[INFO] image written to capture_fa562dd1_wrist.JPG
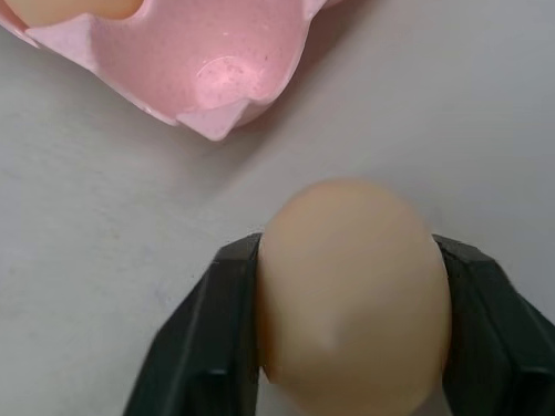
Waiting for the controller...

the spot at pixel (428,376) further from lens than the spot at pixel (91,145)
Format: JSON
{"answer": false}
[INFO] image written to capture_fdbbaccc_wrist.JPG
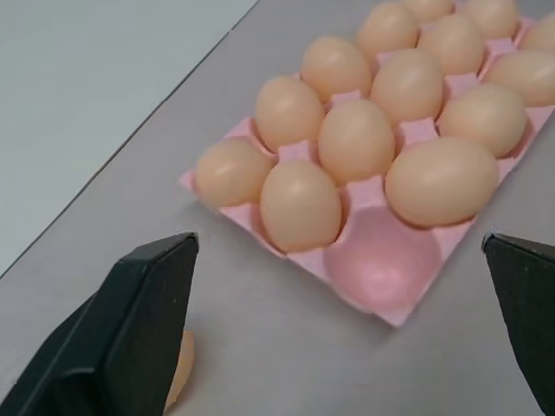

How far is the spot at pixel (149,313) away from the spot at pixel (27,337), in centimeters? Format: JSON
{"answer_cm": 18.1}
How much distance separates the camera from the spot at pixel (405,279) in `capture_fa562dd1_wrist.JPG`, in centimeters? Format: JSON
{"answer_cm": 7.3}
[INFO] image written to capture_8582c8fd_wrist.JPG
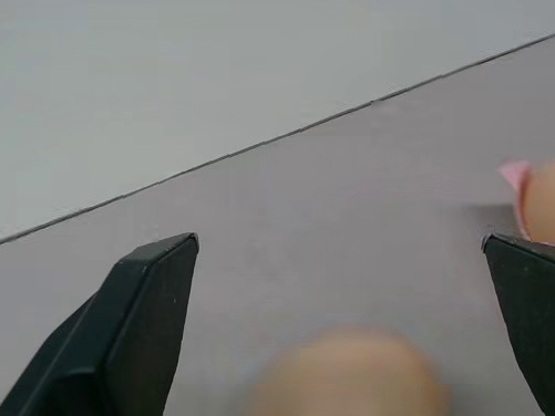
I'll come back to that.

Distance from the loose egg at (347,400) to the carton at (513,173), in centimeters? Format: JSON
{"answer_cm": 10.4}
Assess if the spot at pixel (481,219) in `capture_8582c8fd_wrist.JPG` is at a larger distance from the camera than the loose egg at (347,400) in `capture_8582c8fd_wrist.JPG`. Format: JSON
{"answer": true}
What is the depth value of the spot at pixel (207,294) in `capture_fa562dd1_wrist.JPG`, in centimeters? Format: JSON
{"answer_cm": 7.3}
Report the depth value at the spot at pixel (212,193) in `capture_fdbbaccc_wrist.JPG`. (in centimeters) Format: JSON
{"answer_cm": 21.3}
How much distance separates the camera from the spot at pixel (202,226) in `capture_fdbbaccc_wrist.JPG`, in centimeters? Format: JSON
{"answer_cm": 24.1}
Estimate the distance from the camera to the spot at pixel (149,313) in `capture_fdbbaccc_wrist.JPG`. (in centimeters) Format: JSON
{"answer_cm": 7.3}
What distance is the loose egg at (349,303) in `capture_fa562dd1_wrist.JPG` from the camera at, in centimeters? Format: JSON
{"answer_cm": 7.1}
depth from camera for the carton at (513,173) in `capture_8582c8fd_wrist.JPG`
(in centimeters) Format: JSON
{"answer_cm": 15.0}
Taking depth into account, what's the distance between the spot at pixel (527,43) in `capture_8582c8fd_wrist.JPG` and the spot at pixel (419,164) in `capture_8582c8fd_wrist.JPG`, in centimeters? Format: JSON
{"answer_cm": 13.6}
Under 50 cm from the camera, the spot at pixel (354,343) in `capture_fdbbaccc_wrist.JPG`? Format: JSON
{"answer": true}
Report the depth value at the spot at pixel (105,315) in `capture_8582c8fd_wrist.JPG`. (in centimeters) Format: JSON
{"answer_cm": 6.5}
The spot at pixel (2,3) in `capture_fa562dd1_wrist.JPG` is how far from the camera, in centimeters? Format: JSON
{"answer_cm": 11.2}
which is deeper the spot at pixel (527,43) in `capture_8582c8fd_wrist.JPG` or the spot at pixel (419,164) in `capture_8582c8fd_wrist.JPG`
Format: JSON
{"answer": "spot at pixel (527,43) in `capture_8582c8fd_wrist.JPG`"}
